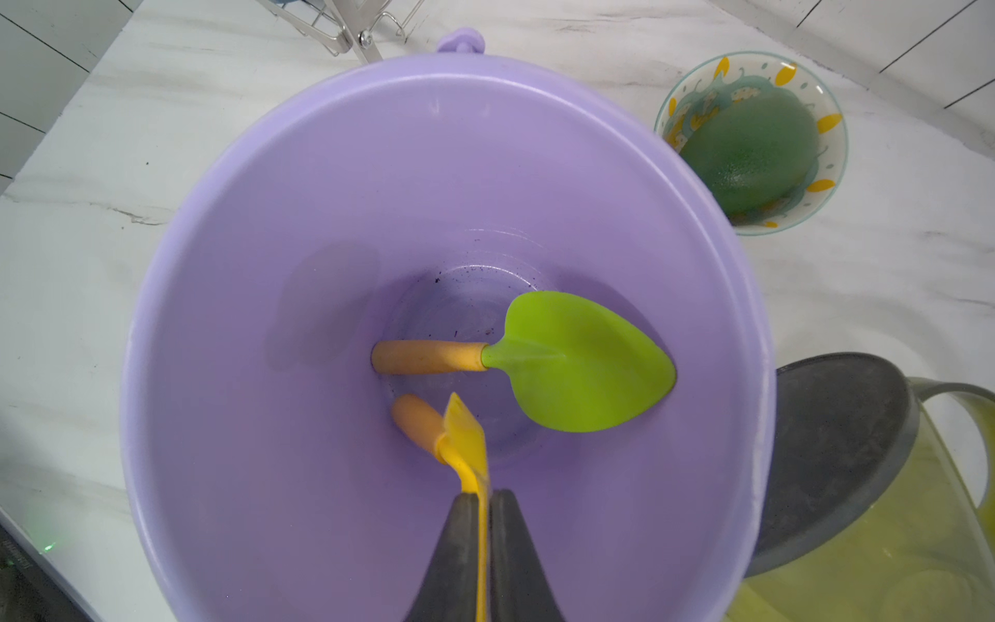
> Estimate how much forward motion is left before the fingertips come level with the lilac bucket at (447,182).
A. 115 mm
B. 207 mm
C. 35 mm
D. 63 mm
A
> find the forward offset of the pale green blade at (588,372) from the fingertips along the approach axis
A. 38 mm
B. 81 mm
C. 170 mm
B
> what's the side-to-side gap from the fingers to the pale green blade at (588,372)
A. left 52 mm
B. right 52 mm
B
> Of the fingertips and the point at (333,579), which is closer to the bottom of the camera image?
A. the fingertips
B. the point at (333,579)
B
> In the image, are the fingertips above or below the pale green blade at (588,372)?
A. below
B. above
A
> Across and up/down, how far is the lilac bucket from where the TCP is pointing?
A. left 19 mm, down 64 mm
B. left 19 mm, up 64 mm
B
